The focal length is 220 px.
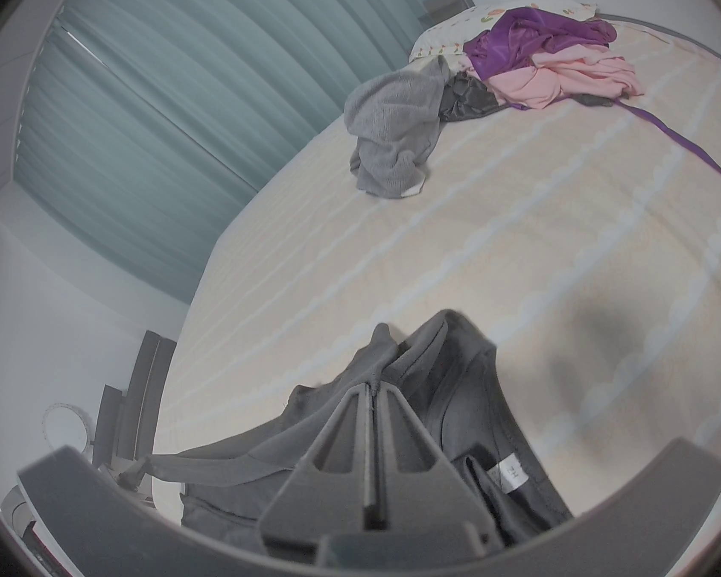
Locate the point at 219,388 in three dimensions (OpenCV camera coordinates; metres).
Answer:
(-0.268, 0.192, 0.363)

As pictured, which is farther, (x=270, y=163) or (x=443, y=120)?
(x=270, y=163)

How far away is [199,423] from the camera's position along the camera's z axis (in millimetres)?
361

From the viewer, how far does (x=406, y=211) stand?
26.1 cm

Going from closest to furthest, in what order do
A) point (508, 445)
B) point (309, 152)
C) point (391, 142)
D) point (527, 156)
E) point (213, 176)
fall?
1. point (508, 445)
2. point (527, 156)
3. point (391, 142)
4. point (309, 152)
5. point (213, 176)

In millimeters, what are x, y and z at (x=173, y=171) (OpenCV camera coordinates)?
(-1308, -783, 1127)

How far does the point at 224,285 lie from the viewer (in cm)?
62.9

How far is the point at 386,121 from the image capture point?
246mm

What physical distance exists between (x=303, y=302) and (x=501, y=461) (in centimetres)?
27.8

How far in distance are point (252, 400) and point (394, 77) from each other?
0.528 metres

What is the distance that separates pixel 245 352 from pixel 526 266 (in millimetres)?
408

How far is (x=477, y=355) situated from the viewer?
134 mm

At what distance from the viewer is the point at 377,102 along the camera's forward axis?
257 mm

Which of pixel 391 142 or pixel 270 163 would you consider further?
pixel 270 163

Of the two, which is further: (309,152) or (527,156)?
(309,152)

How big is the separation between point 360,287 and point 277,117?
1.394 m

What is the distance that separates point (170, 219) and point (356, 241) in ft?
6.276

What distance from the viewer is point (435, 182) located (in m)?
0.252

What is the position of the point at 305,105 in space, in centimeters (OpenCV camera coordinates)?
(-33.2, -106.8, 103.8)

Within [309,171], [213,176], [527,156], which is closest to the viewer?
[527,156]

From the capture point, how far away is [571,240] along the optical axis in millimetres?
127

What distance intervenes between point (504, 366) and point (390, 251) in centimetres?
16.3

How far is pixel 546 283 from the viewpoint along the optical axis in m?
0.131
